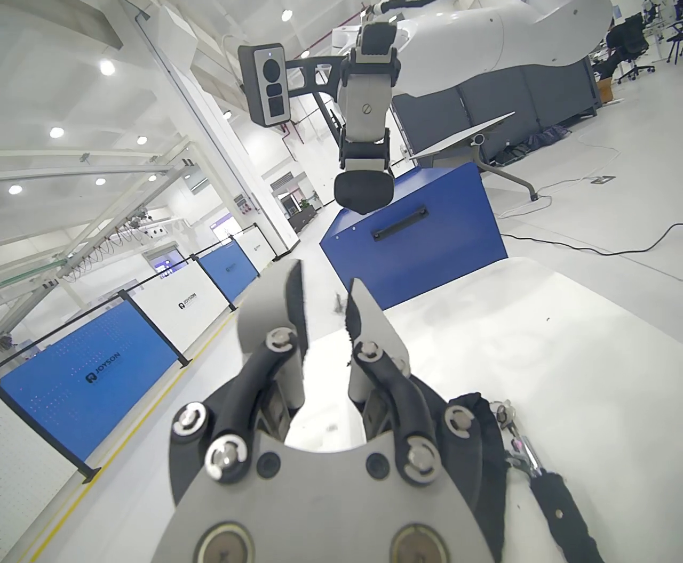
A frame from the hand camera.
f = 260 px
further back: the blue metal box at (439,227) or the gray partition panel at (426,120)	gray partition panel
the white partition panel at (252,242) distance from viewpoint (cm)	602.0
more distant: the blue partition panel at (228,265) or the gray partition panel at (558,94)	blue partition panel
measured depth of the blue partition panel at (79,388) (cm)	218.1
